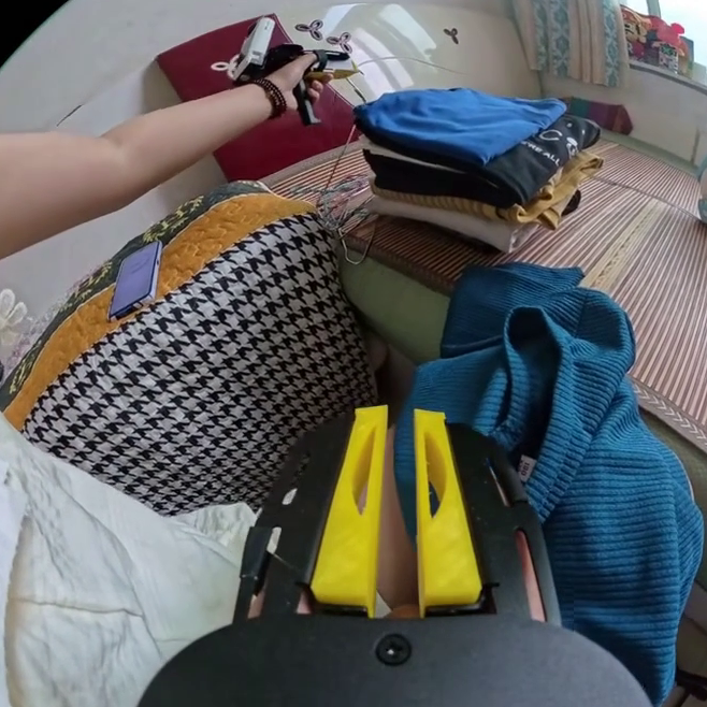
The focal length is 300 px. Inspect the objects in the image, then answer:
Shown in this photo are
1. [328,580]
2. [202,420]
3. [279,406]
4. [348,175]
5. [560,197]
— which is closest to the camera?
[328,580]

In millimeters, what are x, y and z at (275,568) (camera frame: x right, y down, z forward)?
(-20, 48, 57)

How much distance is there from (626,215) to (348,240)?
56.4 centimetres

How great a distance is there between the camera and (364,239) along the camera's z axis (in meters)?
0.553

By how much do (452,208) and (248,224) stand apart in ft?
0.983

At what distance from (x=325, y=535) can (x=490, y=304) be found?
0.358 m

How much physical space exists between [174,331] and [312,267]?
0.222 meters

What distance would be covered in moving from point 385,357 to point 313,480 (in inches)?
23.71

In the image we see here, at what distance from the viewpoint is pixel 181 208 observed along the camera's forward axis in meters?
0.571

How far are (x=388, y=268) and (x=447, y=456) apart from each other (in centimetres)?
43.7

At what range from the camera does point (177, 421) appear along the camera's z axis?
0.427m

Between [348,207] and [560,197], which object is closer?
[560,197]

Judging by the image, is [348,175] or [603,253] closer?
[603,253]

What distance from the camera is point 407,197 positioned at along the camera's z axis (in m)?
0.444

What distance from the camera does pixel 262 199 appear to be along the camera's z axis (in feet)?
1.666

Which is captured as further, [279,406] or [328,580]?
[279,406]

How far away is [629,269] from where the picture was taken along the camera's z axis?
1.092 feet

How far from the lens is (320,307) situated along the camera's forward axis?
508 millimetres

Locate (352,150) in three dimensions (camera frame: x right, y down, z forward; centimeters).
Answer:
(-2.3, -61.4, 82.8)

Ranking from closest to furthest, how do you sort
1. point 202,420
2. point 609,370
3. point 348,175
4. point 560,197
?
1. point 609,370
2. point 560,197
3. point 202,420
4. point 348,175

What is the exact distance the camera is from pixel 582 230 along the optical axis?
0.412 m

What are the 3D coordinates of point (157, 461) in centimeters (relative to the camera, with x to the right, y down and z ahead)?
(-33.1, 15.6, 42.4)

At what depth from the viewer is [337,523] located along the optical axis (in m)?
0.068
